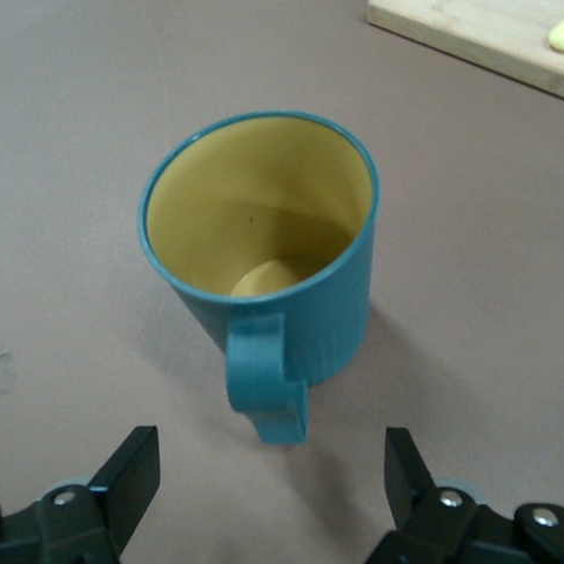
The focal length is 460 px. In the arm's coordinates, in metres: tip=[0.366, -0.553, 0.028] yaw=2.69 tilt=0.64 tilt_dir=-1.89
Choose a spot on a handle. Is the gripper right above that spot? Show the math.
Handle: at (263, 376)
Going straight down, the gripper lands at: (286, 476)
Offset right in the picture: about 0.006 m (measured parallel to the ground, though from here the point appears left of the landing spot)
Offset up in the picture: about 0.014 m
Picture right, in the arm's axes = (cos(yaw), sin(yaw)) = (cos(2.69), sin(2.69)) = (-0.900, 0.436)
Picture up, in the arm's axes = (-sin(yaw), cos(yaw)) = (-0.436, -0.900)
Move = offset right * picture right + offset up * picture up = 0.006 * (-0.900, 0.436) + 0.014 * (-0.436, -0.900) = (-0.012, -0.010) m
New position = tip + move = (0.366, -0.553) + (-0.012, -0.010) = (0.354, -0.563) m
Length of the move = sqrt((-0.012)^2 + (-0.010)^2) = 0.016 m
Lined up (within 0.02 m)? 0.016 < 0.02, so yes
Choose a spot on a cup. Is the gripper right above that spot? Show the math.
Cup: at (274, 252)
Going straight down, the gripper lands at: (286, 476)
Offset right in the picture: about -0.003 m
Offset up in the picture: about 0.107 m
Picture right, in the arm's axes = (cos(yaw), sin(yaw)) = (cos(2.69), sin(2.69)) = (-0.900, 0.436)
Picture up, in the arm's axes = (-sin(yaw), cos(yaw)) = (-0.436, -0.900)
Move = offset right * picture right + offset up * picture up = -0.003 * (-0.900, 0.436) + 0.107 * (-0.436, -0.900) = (-0.044, -0.098) m
New position = tip + move = (0.366, -0.553) + (-0.044, -0.098) = (0.322, -0.651) m
Length of the move = sqrt((-0.044)^2 + (-0.098)^2) = 0.107 m
Lined up (within 0.02 m)? 0.107 >= 0.02, so no
